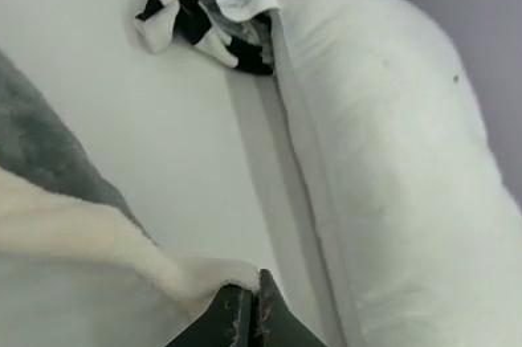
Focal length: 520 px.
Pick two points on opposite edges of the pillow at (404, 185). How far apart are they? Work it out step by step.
True size ≈ 23.5 cm
Opposite edges: (316, 226), (488, 147)
Size in pixels = √((488 - 316)² + (226 - 147)²) = 189 px
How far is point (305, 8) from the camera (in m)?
0.622
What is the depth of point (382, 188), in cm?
55.3
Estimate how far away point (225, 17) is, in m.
0.674
